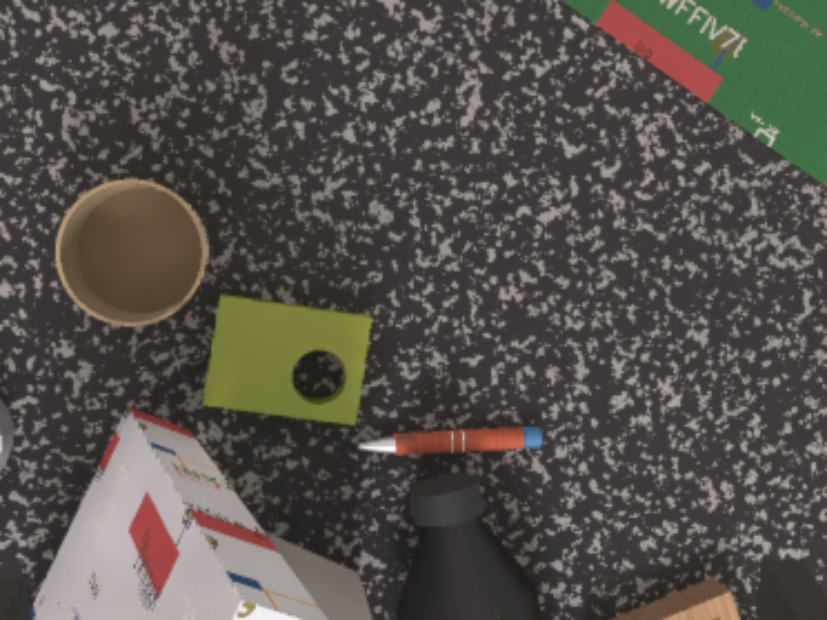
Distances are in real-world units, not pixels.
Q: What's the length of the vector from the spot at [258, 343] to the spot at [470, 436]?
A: 102 millimeters
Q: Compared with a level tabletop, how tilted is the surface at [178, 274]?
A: 0°
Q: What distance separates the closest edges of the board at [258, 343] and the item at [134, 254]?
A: 10 millimeters
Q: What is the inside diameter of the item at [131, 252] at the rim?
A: 55 millimeters
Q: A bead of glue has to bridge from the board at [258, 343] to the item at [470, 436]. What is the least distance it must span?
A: 9 millimeters
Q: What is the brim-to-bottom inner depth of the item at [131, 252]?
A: 39 millimeters
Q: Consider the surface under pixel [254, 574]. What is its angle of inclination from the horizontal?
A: 90°
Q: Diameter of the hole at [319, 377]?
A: 23 millimeters
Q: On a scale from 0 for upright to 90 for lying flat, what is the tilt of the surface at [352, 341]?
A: 90°
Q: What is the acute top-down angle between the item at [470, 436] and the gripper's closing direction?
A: 0°
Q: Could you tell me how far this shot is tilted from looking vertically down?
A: 9°
